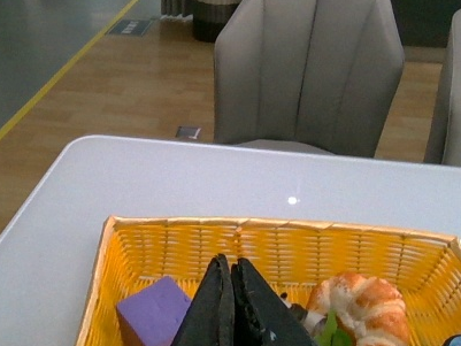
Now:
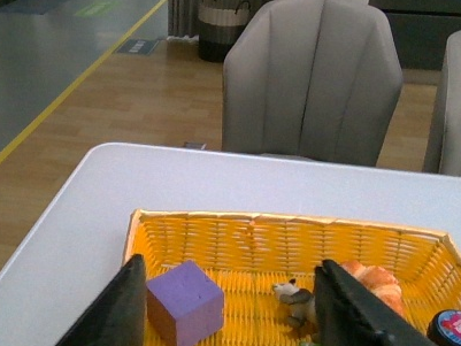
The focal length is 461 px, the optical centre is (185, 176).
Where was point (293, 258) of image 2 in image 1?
[285, 266]
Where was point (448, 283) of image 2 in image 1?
[458, 294]
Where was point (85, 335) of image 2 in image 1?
on the gripper
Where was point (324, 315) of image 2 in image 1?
on the gripper
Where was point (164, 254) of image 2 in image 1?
[142, 265]
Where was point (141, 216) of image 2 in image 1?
[116, 224]
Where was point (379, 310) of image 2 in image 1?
on the gripper
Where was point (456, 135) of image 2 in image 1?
out of view
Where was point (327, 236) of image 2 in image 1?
[322, 242]
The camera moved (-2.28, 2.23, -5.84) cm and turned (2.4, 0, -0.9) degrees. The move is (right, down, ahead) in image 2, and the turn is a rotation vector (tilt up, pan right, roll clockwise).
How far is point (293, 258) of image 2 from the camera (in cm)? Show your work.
In image 1: (285, 266)
Lens distortion: small
Without the rotation = (285, 266) rotated by (-2.4, 0, 0.9) degrees = (284, 288)
Disparity in y = 288 - 258 = 30 px
Pixels from centre = 288 - 176 = 112 px
Depth = (focal length × move down - pixels from centre × move ahead) / disparity = (461 × 2.23 - 112 × (-5.84)) / 30 = (1028.03 - (-654.08)) / 30 = 1682.11 / 30 = 56.1 cm
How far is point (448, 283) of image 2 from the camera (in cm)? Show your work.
In image 1: (458, 294)
Lens distortion: small
Without the rotation = (458, 294) rotated by (-2.4, 0, 0.9) degrees = (459, 319)
Disparity in y = 319 - 283 = 36 px
Pixels from centre = 319 - 176 = 143 px
Depth = (focal length × move down - pixels from centre × move ahead) / disparity = (461 × 2.23 - 143 × (-5.84)) / 36 = (1028.03 - (-835.12)) / 36 = 1863.15 / 36 = 51.8 cm
